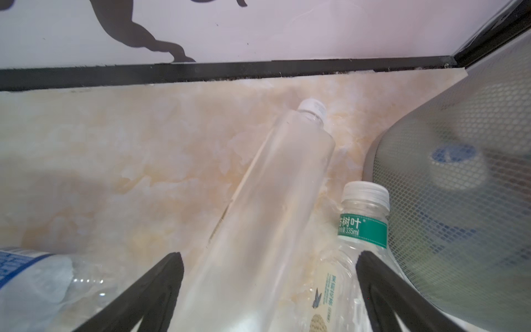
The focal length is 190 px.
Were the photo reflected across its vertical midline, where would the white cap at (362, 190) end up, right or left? Left
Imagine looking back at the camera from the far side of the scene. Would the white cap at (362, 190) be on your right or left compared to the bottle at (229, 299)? Left
